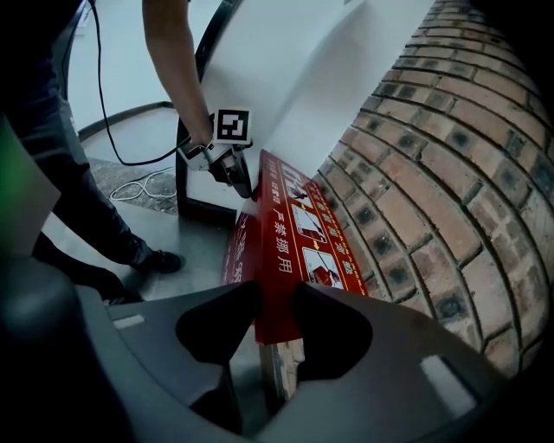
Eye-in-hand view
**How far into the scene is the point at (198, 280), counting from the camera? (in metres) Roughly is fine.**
approximately 0.53 m

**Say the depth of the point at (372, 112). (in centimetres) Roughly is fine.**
approximately 25 cm

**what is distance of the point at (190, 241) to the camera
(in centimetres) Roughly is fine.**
approximately 64 cm

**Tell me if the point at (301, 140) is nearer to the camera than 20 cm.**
no

